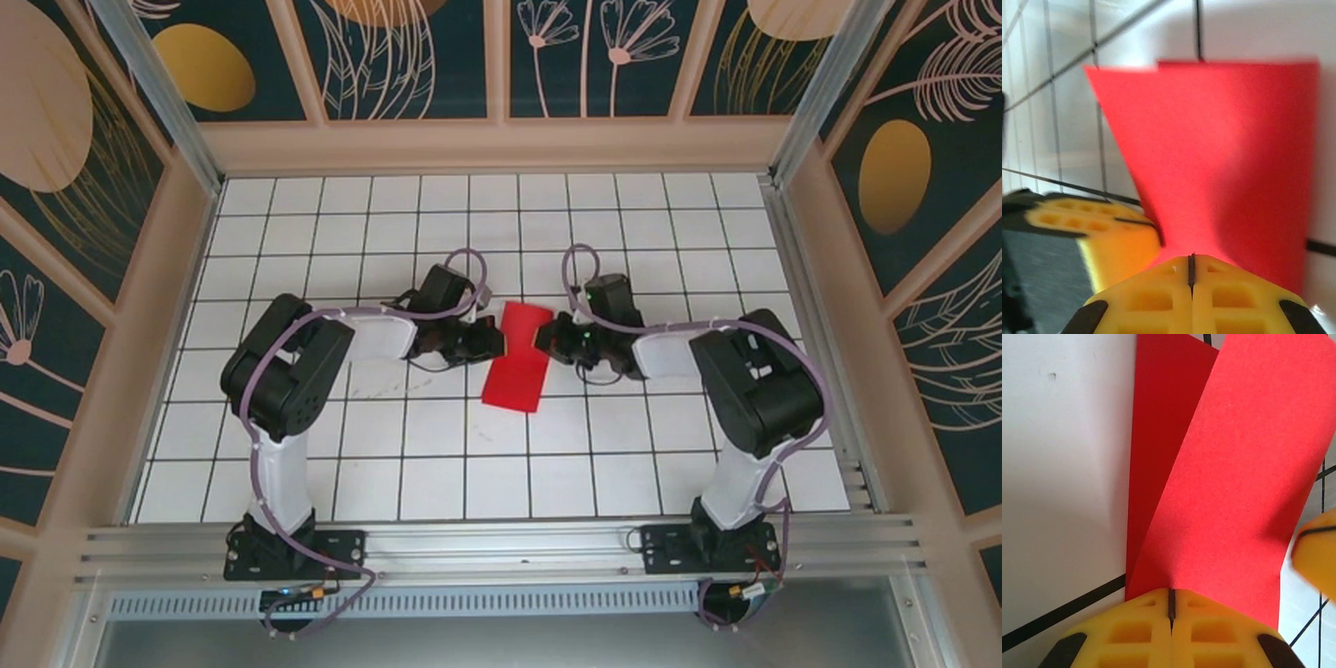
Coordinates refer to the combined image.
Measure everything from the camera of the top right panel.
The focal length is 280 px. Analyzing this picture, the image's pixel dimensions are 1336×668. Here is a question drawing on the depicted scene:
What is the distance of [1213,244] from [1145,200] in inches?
1.84

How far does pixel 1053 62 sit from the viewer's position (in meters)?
0.259

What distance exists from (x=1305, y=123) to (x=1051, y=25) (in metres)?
0.257

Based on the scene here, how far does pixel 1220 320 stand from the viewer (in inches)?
2.21

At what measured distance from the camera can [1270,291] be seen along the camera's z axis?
2.54 inches

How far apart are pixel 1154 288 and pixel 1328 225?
0.053 metres

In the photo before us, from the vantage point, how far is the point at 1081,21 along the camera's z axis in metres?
0.202

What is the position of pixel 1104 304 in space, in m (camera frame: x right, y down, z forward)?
(-0.015, 0.031, 0.063)

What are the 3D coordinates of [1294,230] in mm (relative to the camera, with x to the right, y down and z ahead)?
(39, 20, 82)

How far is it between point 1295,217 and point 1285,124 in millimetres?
28

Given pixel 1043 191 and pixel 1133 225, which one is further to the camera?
pixel 1043 191

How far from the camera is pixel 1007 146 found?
0.494m

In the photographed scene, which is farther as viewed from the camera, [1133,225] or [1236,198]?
[1133,225]

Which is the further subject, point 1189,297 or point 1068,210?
point 1068,210

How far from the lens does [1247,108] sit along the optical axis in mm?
83

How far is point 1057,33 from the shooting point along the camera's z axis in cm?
24.3

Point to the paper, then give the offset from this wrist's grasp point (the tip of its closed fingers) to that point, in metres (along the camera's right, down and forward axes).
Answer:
(1228, 154), offset (0.012, -0.040, 0.001)

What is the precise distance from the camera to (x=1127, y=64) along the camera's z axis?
0.515 ft
